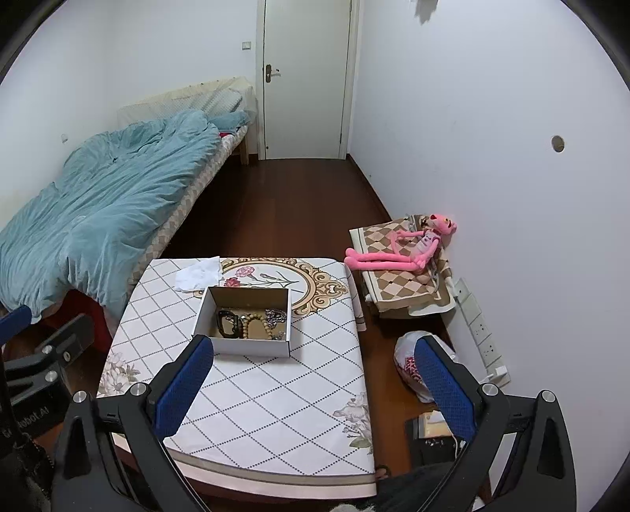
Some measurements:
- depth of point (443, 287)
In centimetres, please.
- 87.9 centimetres.
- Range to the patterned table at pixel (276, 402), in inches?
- 15.1 inches.
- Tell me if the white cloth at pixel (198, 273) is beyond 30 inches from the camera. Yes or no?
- No.
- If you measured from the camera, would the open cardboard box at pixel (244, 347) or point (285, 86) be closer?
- The open cardboard box at pixel (244, 347).
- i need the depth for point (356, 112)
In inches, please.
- 77.3 inches.
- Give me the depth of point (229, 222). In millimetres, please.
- 1545 millimetres.
